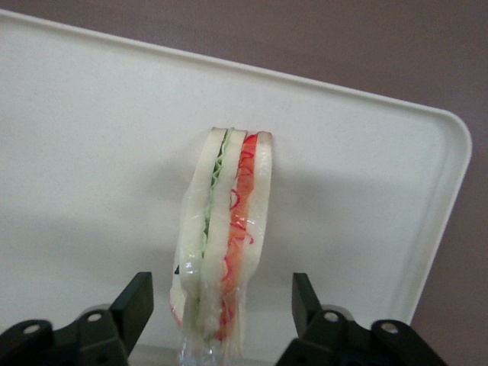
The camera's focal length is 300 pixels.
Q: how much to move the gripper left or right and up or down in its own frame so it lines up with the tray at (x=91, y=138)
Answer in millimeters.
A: Left by 102 millimeters and up by 78 millimeters
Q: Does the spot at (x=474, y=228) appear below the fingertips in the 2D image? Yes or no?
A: No
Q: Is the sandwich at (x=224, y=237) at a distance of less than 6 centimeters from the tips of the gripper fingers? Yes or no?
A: Yes
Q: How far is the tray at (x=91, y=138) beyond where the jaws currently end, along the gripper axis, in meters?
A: 0.070 meters
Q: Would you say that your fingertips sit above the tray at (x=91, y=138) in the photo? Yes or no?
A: No
